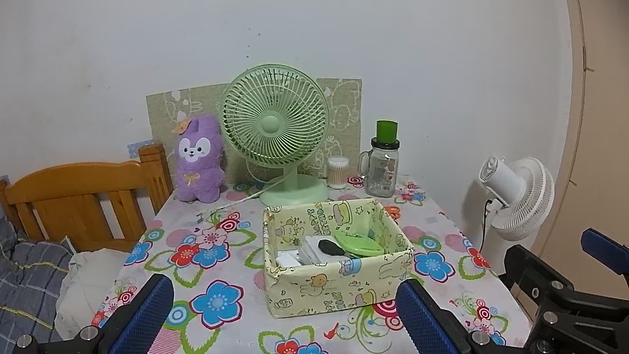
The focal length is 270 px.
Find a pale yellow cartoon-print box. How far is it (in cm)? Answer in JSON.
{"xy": [336, 287], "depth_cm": 32.7}
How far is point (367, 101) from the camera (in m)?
0.68
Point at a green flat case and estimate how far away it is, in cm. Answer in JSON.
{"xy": [361, 243], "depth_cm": 40.1}
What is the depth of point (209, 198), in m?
0.68
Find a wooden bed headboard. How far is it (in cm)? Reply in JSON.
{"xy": [78, 201], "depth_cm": 74.9}
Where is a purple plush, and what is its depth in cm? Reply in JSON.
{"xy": [198, 159], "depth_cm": 64.2}
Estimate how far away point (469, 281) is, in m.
0.37
